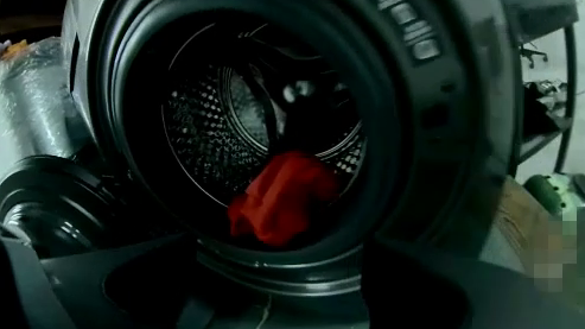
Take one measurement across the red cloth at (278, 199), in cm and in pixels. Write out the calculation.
True size ≈ 10.3 cm
Edge pixels: (256, 177), (307, 227)
Apparent size = √((307 − 256)² + (227 − 177)²) = 71 px
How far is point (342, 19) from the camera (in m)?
0.09
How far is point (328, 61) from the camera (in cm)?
10.8
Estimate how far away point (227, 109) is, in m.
0.62
